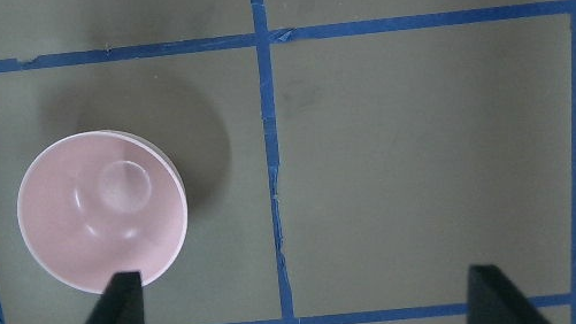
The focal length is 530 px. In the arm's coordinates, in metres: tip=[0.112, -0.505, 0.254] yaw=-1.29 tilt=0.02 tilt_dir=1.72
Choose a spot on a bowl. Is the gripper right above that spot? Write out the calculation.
Bowl: at (102, 208)
Spot straight below the gripper: (286, 130)
Gap right in the picture ≈ -0.148 m
Gap up in the picture ≈ -0.062 m
Picture right, in the arm's axes = (cos(yaw), sin(yaw)) = (cos(-1.29), sin(-1.29)) = (0.277, -0.961)
Picture up, in the arm's axes = (-sin(yaw), cos(yaw)) = (0.961, 0.277)
Move = gap right × picture right + gap up × picture up = -0.148 × (0.277, -0.961) + (-0.062) × (0.961, 0.277) = (-0.101, 0.125) m
New position = tip + move = (0.112, -0.505) + (-0.101, 0.125) = (0.011, -0.380) m
Distance to move = √((-0.101)² + 0.125²) = 0.161 m
Lined up (within 0.02 m)? 0.161 ≥ 0.02, so no
